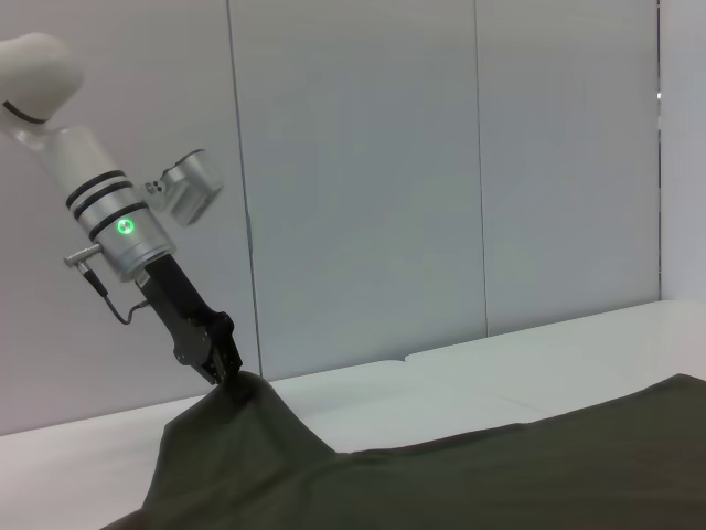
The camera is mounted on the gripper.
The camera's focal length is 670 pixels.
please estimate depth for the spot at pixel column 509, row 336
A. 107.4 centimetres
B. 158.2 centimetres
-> A. 107.4 centimetres
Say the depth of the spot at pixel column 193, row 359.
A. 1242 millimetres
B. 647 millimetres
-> B. 647 millimetres
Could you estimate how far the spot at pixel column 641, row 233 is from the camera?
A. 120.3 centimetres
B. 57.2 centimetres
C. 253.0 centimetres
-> A. 120.3 centimetres
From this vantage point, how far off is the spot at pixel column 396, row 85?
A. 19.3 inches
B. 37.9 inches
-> B. 37.9 inches
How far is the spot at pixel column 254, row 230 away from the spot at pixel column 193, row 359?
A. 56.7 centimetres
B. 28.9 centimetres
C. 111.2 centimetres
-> B. 28.9 centimetres
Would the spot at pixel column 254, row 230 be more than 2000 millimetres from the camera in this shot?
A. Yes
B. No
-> B. No
